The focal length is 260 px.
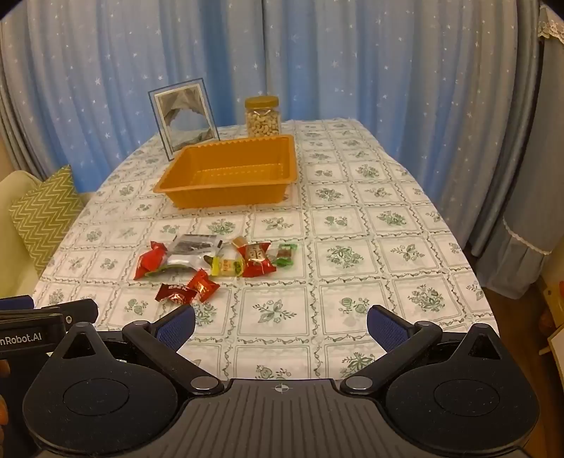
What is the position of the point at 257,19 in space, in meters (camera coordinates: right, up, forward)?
(-0.082, 0.752, 0.646)

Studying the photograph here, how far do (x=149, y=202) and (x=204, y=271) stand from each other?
0.29 meters

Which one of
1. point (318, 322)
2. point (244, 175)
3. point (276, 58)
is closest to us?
point (318, 322)

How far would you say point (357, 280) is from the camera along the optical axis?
0.34 meters

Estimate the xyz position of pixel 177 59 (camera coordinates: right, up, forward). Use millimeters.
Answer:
(-392, 693, 758)

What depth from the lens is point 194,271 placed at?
37.6cm

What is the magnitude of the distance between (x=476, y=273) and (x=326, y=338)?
1.42 m

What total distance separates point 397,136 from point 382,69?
0.31m

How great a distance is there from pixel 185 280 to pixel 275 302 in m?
0.14

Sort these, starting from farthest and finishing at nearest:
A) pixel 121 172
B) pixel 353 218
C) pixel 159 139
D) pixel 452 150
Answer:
pixel 452 150 > pixel 159 139 > pixel 121 172 > pixel 353 218

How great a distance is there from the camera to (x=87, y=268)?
1.283 feet

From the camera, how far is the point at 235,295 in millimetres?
341

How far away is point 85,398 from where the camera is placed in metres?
0.04

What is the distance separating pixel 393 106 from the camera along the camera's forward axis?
2.975 ft

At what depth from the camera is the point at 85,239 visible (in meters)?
0.46

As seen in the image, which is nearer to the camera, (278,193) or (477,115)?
(278,193)

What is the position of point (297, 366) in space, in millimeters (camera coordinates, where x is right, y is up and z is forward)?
(17, -132, 261)

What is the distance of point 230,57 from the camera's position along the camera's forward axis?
0.74 m

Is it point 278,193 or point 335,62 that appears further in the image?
point 335,62

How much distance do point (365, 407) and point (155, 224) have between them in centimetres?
50.8

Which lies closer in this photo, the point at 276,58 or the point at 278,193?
the point at 278,193

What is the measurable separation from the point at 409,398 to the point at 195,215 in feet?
1.60

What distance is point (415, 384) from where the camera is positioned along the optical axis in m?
0.05
